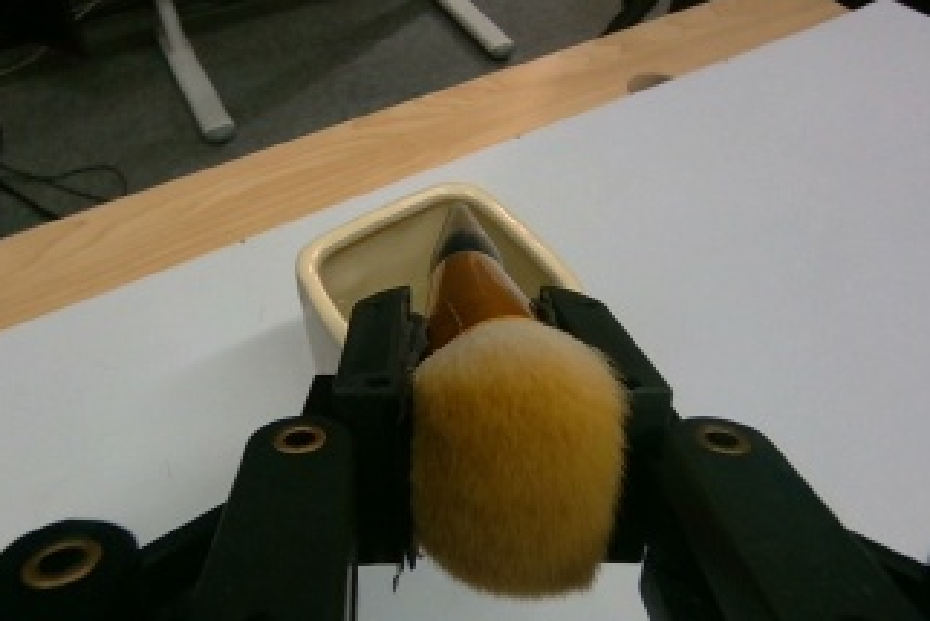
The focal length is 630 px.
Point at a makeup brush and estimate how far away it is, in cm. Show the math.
Pixel: (518, 452)
Opposite edges: (413, 402), (629, 411)
Span in the image = √((629 − 413)² + (411 − 402)²) = 216 px
True span ≈ 2.6 cm
Distance from the camera = focal length × true span / span in the image = 630 × 2.6 / 216 = 7.6 cm
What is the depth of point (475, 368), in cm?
7.7
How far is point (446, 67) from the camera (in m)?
1.52
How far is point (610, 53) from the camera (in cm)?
52.2
